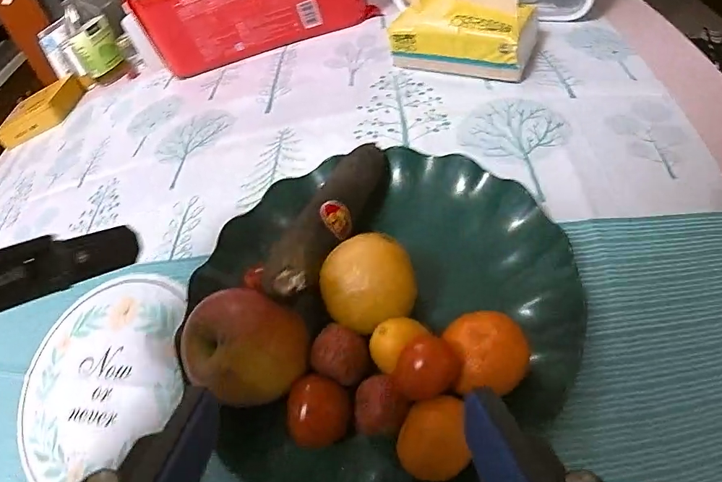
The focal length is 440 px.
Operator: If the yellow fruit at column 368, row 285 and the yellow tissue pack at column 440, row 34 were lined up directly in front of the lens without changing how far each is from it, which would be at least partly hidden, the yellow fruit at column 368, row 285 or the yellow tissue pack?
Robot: The yellow tissue pack.
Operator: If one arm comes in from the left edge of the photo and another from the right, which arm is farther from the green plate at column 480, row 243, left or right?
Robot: Left.
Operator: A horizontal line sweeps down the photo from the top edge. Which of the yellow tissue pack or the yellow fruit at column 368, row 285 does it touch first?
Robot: The yellow tissue pack.
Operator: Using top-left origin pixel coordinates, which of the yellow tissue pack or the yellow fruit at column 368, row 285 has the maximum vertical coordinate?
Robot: The yellow fruit.
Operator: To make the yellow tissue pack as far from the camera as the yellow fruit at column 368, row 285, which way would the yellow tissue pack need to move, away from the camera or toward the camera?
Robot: Toward the camera.
